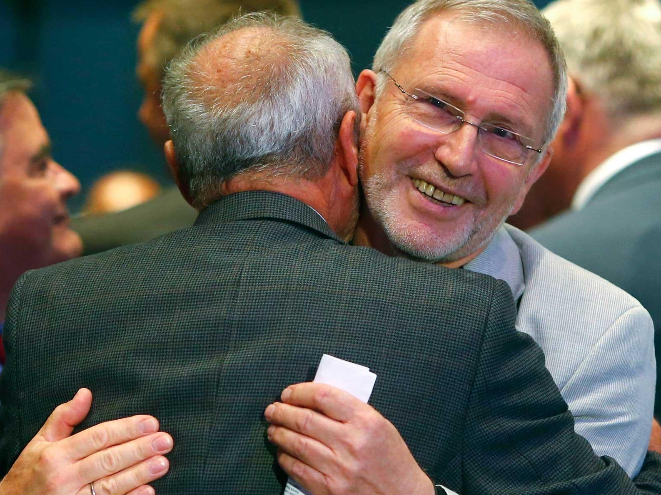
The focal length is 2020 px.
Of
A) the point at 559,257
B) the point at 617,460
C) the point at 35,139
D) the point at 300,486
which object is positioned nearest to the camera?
the point at 300,486

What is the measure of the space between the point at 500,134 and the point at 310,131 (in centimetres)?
80

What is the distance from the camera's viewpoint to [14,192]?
6.14m

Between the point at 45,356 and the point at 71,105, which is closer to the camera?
the point at 45,356

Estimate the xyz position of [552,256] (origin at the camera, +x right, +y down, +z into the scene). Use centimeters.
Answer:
(47, 2, 430)

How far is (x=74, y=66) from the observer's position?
49.4 feet

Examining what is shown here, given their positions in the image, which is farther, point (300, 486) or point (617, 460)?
point (617, 460)

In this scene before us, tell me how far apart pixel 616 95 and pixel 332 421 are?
377 cm

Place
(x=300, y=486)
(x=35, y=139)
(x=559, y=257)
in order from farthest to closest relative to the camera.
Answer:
(x=35, y=139)
(x=559, y=257)
(x=300, y=486)

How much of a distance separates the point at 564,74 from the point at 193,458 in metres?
1.57

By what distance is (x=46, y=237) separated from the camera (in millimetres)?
6252

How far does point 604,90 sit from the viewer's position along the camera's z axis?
6.62 m

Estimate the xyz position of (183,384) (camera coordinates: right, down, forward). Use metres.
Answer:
(-0.23, 0.22, 3.22)

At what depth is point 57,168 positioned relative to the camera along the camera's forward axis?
21.1ft

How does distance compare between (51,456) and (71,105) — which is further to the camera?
(71,105)

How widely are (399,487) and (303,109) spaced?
30.5 inches

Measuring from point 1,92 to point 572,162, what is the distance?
1.97m

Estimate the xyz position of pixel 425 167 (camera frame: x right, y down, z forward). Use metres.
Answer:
(0.20, -0.17, 4.23)

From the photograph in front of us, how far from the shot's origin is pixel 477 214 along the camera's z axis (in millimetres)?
4245

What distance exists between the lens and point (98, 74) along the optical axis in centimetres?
1508

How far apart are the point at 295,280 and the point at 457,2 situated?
122 cm

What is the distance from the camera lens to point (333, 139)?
3656mm

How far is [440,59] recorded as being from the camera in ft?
13.9
